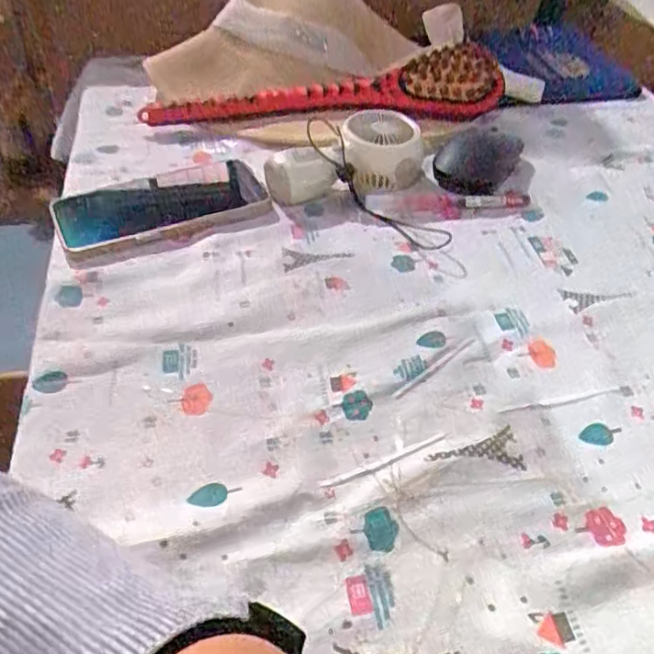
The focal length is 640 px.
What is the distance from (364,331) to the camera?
0.402 metres

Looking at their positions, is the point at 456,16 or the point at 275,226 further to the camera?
the point at 456,16

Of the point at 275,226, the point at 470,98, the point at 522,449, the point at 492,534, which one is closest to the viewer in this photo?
the point at 492,534

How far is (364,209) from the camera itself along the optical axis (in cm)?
50.5

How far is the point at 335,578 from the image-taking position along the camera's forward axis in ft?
0.932

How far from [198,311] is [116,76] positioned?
438 millimetres

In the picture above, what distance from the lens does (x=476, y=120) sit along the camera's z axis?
58.8cm

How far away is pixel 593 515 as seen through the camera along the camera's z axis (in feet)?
1.029

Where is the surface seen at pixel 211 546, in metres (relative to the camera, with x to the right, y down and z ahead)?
(-0.052, 0.100, 0.291)

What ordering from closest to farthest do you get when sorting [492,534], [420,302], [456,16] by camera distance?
[492,534] → [420,302] → [456,16]

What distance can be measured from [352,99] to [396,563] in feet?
1.403

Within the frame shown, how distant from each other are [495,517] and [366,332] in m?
0.139

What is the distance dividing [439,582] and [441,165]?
13.52 inches

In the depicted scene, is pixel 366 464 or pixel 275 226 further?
pixel 275 226

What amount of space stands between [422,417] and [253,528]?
0.110 m

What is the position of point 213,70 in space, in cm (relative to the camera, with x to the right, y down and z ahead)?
(-11.8, -26.6, 66.3)

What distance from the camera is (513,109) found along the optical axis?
2.063 feet

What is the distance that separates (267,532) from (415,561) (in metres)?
0.069

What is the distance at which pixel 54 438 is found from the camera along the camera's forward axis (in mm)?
335

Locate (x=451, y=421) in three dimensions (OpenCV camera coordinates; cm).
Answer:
(6.8, 5.1, 34.9)

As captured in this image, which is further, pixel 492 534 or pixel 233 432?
pixel 233 432

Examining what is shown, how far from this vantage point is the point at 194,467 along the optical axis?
1.061 ft

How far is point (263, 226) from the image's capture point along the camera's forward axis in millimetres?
483
